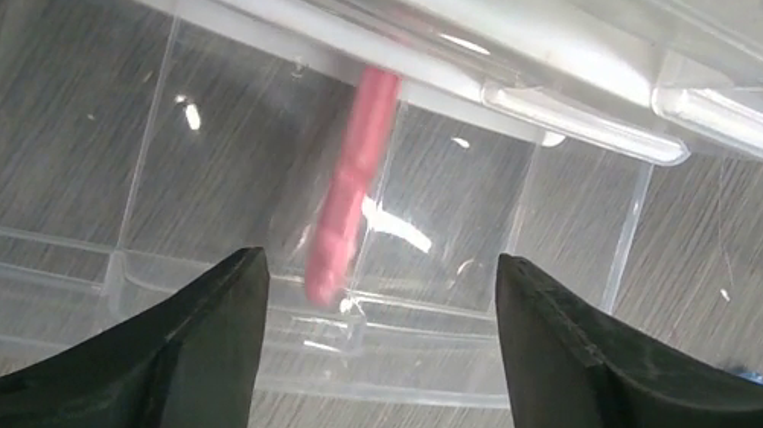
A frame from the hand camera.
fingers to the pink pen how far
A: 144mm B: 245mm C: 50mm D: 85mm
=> D: 85mm
